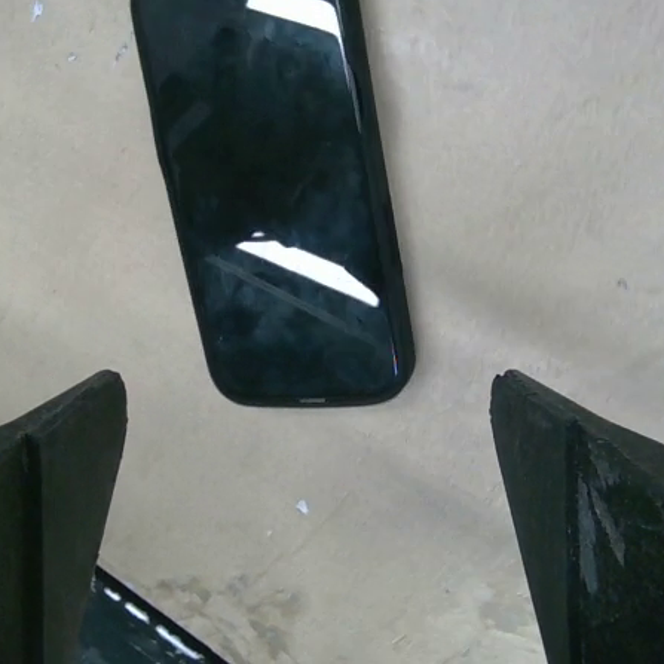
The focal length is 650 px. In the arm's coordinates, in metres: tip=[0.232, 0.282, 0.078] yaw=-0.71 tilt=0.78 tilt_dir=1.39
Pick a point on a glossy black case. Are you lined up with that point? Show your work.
Glossy black case: at (379, 388)
Spot straight below the gripper: (393, 326)
Error right in the picture ≈ -0.004 m
Error up in the picture ≈ -0.022 m
Picture right, in the arm's axes = (cos(yaw), sin(yaw)) = (cos(-0.71), sin(-0.71)) = (0.758, -0.652)
Picture up, in the arm's axes = (-sin(yaw), cos(yaw)) = (0.652, 0.758)
Move = error right * picture right + error up * picture up = -0.004 * (0.758, -0.652) + (-0.022) * (0.652, 0.758) = (-0.017, -0.014) m
Target = tip + move = (0.232, 0.282) + (-0.017, -0.014) = (0.215, 0.268) m
Length of the move = sqrt((-0.017)^2 + (-0.014)^2) = 0.022 m
Lined up (within 0.02 m)? 0.022 >= 0.02, so no
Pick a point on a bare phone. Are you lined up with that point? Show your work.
Bare phone: at (244, 14)
Spot straight below the gripper: (393, 326)
Error right in the picture ≈ -0.048 m
Error up in the picture ≈ 0.092 m
Picture right, in the arm's axes = (cos(yaw), sin(yaw)) = (cos(-0.71), sin(-0.71)) = (0.758, -0.652)
Picture up, in the arm's axes = (-sin(yaw), cos(yaw)) = (0.652, 0.758)
Move = error right * picture right + error up * picture up = -0.048 * (0.758, -0.652) + 0.092 * (0.652, 0.758) = (0.024, 0.101) m
Target = tip + move = (0.232, 0.282) + (0.024, 0.101) = (0.256, 0.383) m
Length of the move = sqrt(0.024^2 + 0.101^2) = 0.104 m
Lined up (within 0.02 m)? 0.104 >= 0.02, so no
